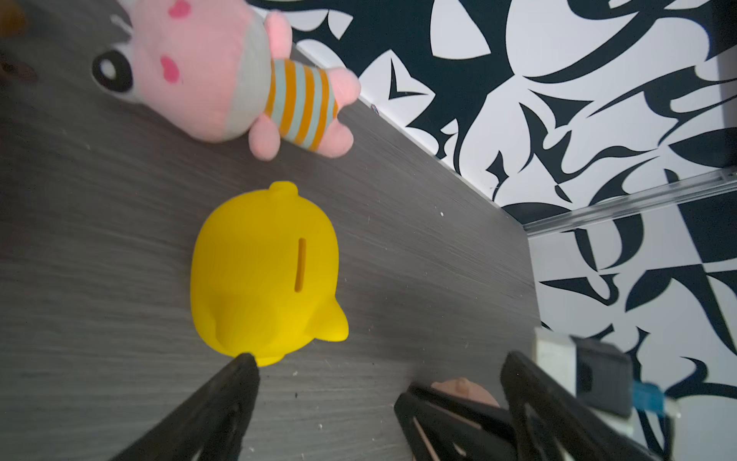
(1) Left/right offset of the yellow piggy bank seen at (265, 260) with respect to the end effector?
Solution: left by 6.5 cm
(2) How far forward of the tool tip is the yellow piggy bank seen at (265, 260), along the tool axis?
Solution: 6.4 cm
